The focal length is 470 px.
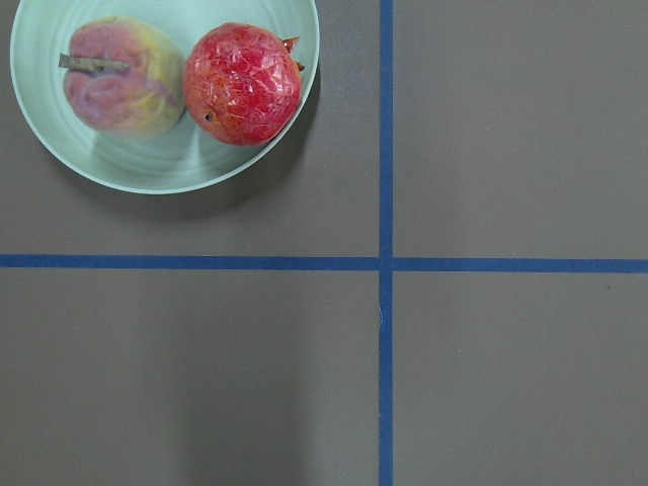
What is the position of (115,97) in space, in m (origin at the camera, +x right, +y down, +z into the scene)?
(-0.127, -0.088, 0.285)

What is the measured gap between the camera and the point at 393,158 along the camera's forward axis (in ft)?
1.171

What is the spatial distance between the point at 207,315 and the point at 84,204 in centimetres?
12.8

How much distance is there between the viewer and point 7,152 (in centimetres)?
36.3

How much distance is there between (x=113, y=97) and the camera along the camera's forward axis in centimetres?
28.5

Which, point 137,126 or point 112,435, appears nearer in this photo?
point 137,126

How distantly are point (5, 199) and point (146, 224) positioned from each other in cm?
11.2

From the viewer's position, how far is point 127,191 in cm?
35.9

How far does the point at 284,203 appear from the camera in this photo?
356 mm

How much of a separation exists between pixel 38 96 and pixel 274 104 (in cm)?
18.3

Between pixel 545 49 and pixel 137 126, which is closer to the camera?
pixel 137 126

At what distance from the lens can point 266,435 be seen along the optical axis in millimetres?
343

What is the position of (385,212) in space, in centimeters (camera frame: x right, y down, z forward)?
(4.6, -2.2, 35.3)

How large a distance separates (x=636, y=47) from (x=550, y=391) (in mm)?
272

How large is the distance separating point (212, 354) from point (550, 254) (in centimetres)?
26.3

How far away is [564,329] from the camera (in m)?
0.345

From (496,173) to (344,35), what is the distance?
0.520 feet

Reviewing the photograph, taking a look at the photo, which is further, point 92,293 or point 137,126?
point 92,293

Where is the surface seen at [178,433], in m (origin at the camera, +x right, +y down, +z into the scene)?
(-0.107, 0.142, 0.344)

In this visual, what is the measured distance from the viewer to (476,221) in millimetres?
352

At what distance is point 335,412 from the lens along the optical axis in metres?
0.343
